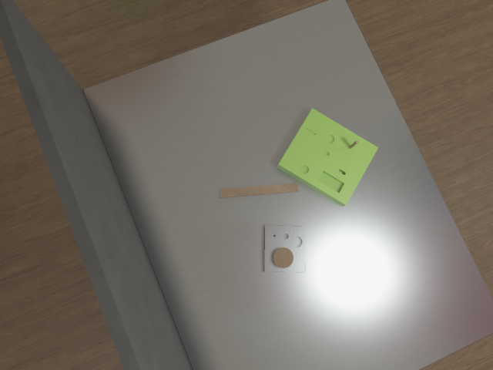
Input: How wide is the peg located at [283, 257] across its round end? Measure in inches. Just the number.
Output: 2
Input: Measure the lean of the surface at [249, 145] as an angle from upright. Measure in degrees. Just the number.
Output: 90
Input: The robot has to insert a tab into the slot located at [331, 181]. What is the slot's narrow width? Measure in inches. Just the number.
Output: 1
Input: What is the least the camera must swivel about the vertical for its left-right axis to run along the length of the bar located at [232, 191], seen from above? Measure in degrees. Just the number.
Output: 5
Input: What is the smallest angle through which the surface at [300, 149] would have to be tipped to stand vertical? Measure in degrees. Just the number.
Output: 90
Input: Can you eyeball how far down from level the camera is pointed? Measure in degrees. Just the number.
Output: 79
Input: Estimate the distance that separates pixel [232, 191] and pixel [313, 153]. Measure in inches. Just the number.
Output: 9
